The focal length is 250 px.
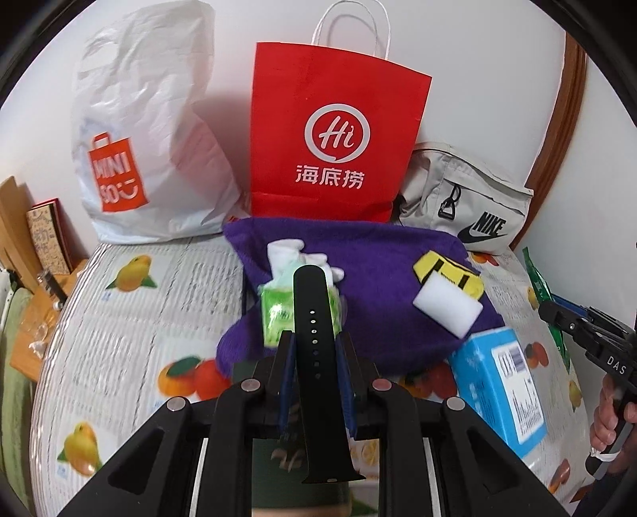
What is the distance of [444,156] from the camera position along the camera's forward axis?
0.321 meters

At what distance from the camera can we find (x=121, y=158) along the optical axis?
7.10 inches

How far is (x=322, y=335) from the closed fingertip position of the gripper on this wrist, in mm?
9

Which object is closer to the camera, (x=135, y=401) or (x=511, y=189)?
(x=135, y=401)

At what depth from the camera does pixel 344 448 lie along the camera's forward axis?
85 millimetres

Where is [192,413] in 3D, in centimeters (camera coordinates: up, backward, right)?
(-4.8, -6.7, -4.2)

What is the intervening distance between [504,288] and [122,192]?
636 mm

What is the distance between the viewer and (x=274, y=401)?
7.4 cm

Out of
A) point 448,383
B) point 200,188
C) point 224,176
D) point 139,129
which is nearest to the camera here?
point 139,129

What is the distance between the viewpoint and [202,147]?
24.6cm

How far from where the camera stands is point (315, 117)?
0.856 ft

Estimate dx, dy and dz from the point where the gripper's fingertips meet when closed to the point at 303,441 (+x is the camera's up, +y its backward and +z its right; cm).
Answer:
(-7.3, -0.3, -0.7)

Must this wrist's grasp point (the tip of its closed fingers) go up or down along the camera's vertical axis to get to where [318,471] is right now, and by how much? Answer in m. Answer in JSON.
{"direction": "down", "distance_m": 0.047}

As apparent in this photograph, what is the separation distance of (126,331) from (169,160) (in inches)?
7.70

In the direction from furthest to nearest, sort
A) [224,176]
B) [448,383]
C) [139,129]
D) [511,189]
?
[511,189]
[224,176]
[448,383]
[139,129]

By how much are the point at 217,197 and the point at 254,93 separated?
15.1cm

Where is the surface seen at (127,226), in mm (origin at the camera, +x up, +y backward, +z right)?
(68, -258, -257)

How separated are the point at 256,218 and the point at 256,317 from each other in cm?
15.3

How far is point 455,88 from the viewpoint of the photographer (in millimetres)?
312

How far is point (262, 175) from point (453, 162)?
1.004 feet

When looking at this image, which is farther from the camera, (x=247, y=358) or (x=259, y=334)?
(x=259, y=334)

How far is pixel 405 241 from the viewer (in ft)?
1.237

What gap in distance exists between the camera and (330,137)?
0.925 ft

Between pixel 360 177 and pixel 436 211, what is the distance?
155 mm

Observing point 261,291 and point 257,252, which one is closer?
point 261,291

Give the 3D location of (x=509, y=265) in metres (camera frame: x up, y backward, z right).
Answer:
(0.027, -0.444, 0.465)

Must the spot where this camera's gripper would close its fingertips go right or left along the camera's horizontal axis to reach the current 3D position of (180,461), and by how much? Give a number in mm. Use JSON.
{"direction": "left", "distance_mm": 38}
